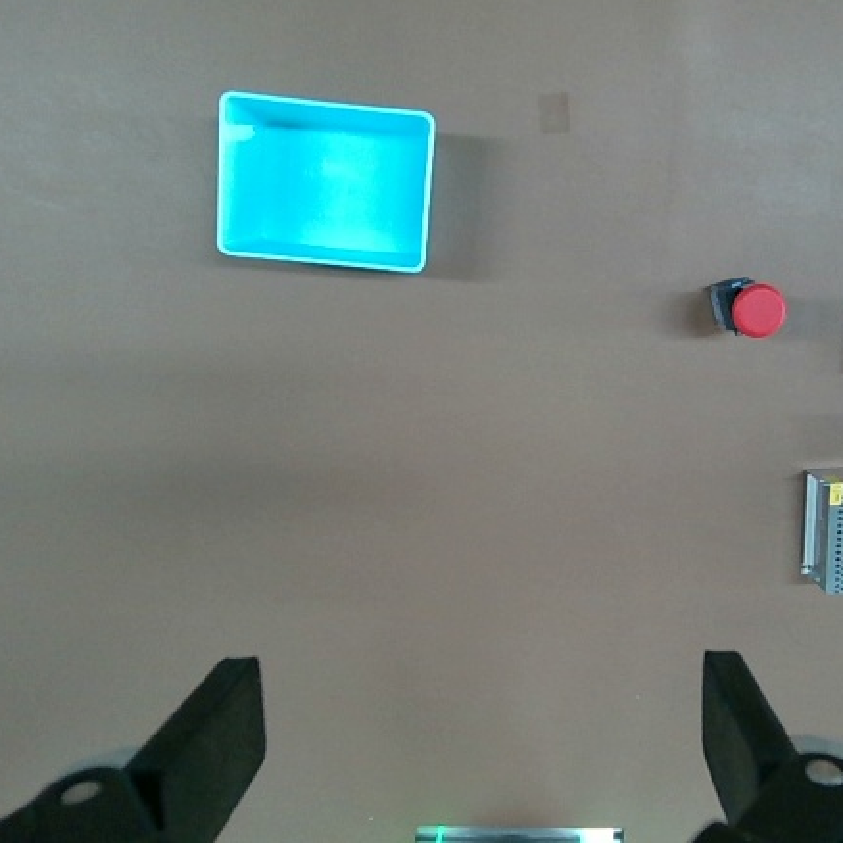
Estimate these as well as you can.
the red button depth along approach from the fingertips	37 centimetres
the red button sideways correction	17 centimetres right
